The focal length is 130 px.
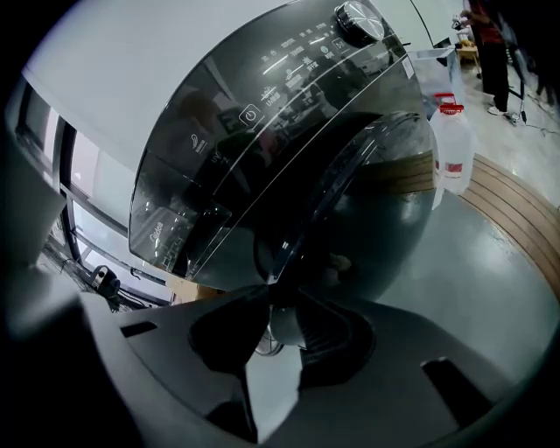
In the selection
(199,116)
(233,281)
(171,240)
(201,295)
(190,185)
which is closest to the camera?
(199,116)

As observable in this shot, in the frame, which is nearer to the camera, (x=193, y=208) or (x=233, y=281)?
(x=193, y=208)

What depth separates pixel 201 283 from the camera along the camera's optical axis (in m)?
0.23

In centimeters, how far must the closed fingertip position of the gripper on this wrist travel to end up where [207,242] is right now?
11.8

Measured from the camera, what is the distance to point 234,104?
88 mm

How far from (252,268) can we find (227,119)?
8.55 inches

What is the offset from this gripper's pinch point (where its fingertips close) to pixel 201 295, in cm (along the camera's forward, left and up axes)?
(73.9, 61.0, -50.0)

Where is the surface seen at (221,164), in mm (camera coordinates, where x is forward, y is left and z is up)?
(116, 59, 57)

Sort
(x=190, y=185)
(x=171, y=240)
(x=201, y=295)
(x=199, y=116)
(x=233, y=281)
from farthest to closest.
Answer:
(x=201, y=295) > (x=233, y=281) > (x=171, y=240) > (x=190, y=185) > (x=199, y=116)

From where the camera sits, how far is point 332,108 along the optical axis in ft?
0.35

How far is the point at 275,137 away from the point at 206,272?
23.4 centimetres

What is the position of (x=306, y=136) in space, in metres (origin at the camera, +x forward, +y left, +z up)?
(0.119, -0.024, 0.088)

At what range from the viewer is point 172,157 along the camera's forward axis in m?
0.10

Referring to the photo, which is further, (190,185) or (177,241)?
(177,241)

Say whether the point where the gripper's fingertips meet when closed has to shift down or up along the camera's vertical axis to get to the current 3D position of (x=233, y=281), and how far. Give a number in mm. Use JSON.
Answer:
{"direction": "down", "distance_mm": 62}

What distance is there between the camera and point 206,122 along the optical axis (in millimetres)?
91

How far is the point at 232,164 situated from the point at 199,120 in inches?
2.03

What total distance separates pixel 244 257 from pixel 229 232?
0.192 feet

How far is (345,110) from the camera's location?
0.362 feet

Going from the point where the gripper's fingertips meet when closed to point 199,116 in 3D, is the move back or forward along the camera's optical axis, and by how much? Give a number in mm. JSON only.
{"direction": "back", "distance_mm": 20}

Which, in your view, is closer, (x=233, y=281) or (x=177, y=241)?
(x=177, y=241)

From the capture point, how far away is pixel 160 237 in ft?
0.48

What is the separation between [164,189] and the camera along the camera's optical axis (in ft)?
0.37

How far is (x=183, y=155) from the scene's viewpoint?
0.331ft

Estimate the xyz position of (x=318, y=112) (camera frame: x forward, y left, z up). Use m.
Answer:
(0.107, -0.036, 0.111)

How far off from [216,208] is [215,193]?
0.061 ft

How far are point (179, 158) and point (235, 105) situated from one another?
0.237 ft
